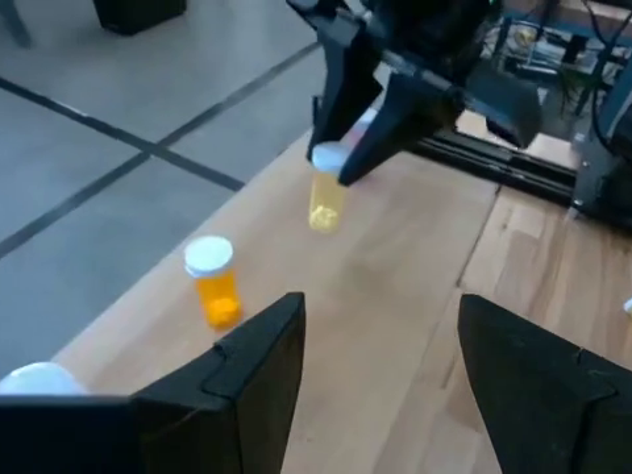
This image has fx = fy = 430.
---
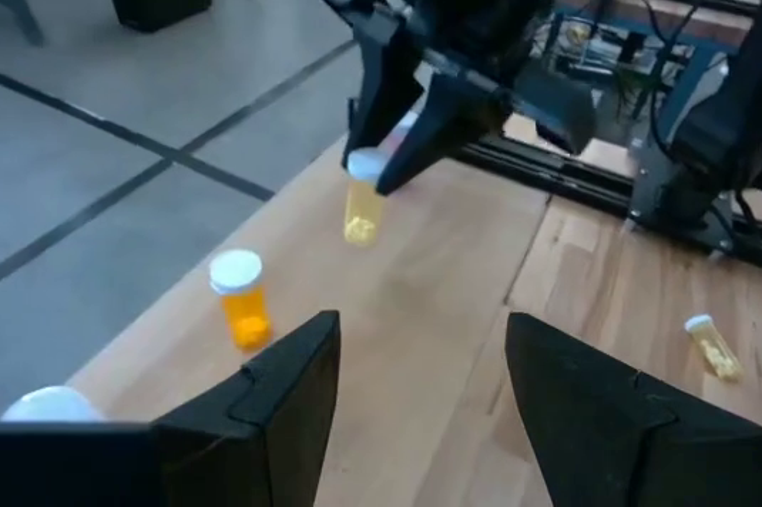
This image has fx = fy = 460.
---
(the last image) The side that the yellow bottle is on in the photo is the left.
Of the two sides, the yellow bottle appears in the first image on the left.
